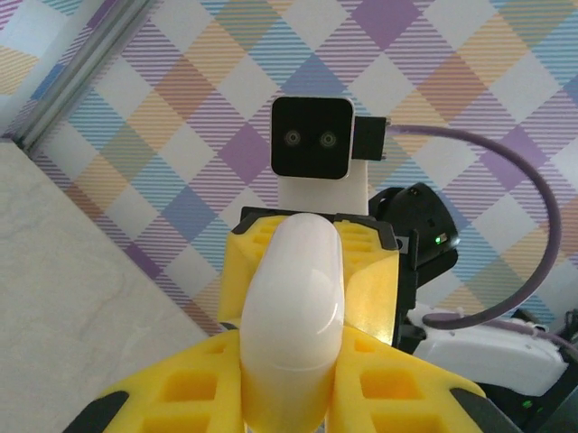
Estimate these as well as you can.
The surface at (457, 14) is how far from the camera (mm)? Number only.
614

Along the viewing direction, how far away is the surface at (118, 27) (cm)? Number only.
64.6

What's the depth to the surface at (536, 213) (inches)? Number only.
26.2

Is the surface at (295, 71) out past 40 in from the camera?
no

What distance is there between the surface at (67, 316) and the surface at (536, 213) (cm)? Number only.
81.1

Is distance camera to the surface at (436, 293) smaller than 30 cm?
no

